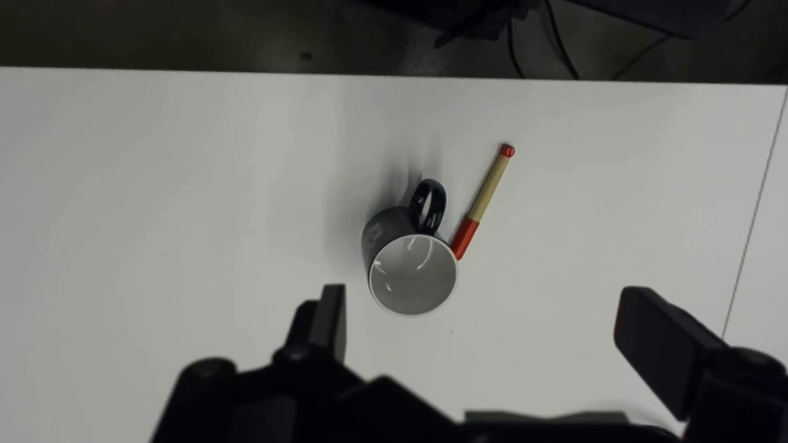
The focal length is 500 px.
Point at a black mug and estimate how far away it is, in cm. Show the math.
Position in the image: (409, 259)
Endpoints: (401, 206), (418, 314)
Size in the image = sqrt((418 - 401)^2 + (314 - 206)^2) = 109 px
Real size ≈ 11.5 cm
Distance from the camera = focal length * real size / size in the image = 500 * 11.5 / 109 = 52.8 cm
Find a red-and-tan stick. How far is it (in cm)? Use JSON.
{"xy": [470, 223], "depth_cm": 55.0}
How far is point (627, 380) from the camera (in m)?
0.642
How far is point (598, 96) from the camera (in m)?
0.532
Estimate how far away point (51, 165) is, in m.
0.499
